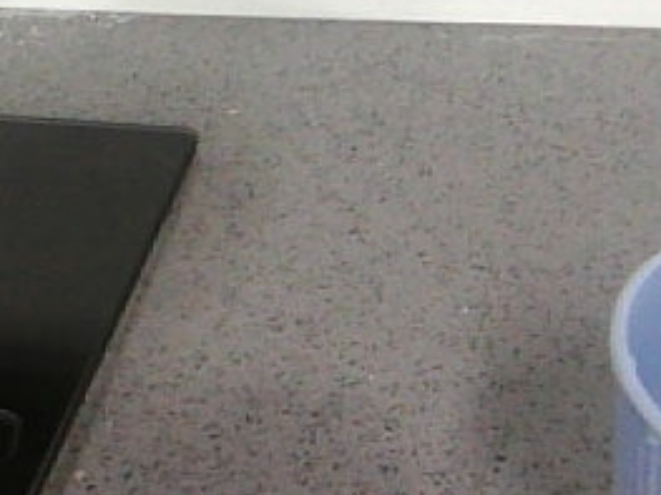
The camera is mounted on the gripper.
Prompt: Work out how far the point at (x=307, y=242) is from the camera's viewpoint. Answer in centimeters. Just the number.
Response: 44.6

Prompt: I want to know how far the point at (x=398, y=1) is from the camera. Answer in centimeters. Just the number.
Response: 55.6

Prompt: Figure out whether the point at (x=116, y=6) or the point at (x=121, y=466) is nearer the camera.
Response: point at (x=121, y=466)

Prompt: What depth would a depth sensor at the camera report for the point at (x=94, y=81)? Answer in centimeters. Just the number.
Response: 53.1

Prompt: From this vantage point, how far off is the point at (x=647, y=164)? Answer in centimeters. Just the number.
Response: 47.6

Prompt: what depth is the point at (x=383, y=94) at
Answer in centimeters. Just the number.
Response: 51.5

